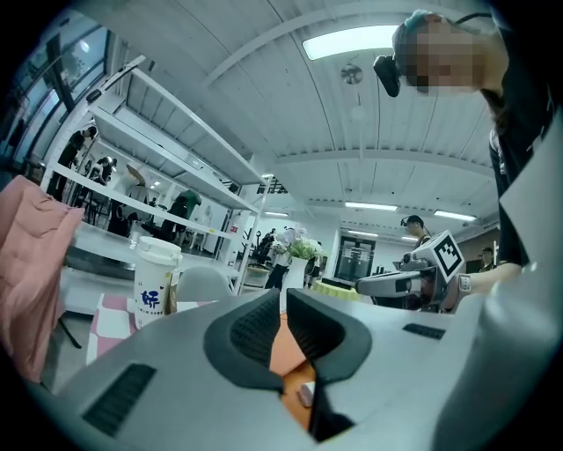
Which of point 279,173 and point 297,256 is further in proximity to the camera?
point 279,173

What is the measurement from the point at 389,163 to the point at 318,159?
4.324 feet

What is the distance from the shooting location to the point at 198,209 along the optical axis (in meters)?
4.210

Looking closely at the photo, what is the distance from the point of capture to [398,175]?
202.4cm

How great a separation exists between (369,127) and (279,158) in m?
1.757

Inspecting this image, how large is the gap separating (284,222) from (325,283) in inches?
134.97

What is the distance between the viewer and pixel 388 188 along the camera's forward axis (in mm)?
2485

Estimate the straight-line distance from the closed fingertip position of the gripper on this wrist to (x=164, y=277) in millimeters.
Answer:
220

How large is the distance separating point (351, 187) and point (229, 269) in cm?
310.6

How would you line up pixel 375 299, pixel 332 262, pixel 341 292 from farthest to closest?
pixel 332 262 → pixel 341 292 → pixel 375 299

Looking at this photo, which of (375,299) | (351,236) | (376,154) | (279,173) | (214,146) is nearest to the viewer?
(375,299)

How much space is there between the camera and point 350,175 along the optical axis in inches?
101.48

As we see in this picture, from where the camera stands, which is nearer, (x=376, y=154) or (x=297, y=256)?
(x=297, y=256)

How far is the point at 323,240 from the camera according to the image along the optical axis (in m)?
4.515

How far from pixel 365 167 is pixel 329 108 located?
4.467 feet

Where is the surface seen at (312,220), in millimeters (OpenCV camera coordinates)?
(1138, -141, 4753)

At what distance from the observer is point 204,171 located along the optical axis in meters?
5.299

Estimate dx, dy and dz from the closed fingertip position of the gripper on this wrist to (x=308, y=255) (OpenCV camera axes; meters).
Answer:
(0.111, 0.082, 0.463)

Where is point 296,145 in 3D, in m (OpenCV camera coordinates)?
(0.269, -1.458, 2.241)

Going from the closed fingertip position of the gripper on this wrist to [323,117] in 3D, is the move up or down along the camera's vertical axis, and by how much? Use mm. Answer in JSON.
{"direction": "up", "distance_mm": 1571}

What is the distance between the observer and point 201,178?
103.2cm

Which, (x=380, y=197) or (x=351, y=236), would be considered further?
(x=351, y=236)

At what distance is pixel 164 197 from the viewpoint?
451.9 centimetres

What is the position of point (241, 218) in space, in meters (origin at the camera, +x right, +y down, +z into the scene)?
(-0.567, -0.080, 1.839)

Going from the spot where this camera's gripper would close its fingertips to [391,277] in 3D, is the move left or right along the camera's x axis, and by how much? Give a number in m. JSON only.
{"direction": "right", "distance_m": 0.160}

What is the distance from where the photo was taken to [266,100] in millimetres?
1467

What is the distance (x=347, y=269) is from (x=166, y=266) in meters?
6.063
